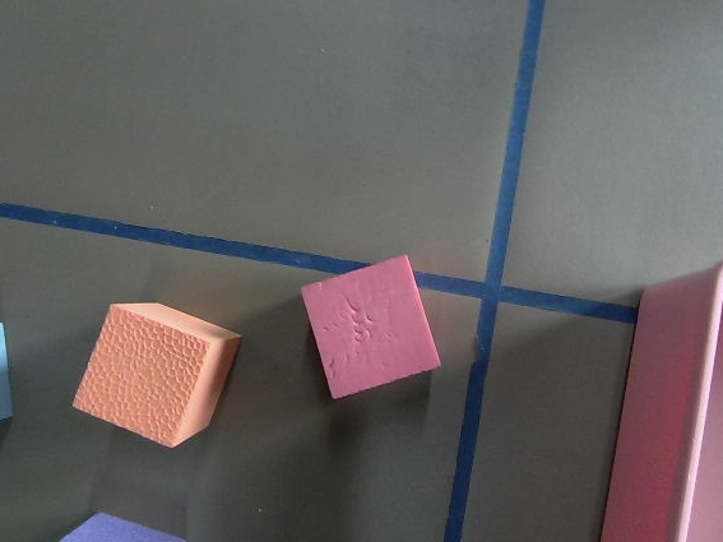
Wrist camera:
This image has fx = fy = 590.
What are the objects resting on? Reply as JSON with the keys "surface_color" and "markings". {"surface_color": "dark grey", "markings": "blue lines that cross"}
What's the camera's distance to point (580,251) (millimetres)? Its depth is about 362 mm.
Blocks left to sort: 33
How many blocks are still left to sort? There are 33 blocks left to sort.
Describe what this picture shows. A few colored blocks, including a textured orange one and a pink one, lie on a grey surface with blue lines, with part of a pink container at the right edge.
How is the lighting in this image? Dim and soft, with faint shadows
Point (617,412) to point (199,490), how far (millimetres)? They're about 261 mm apart.
Looking at this photo, what's the depth of the point near (369,343) (millimetres)? I'd estimate 311 mm.
How distant is the point near (369,343) from point (394,97) (millimetres)? Close to 163 mm.
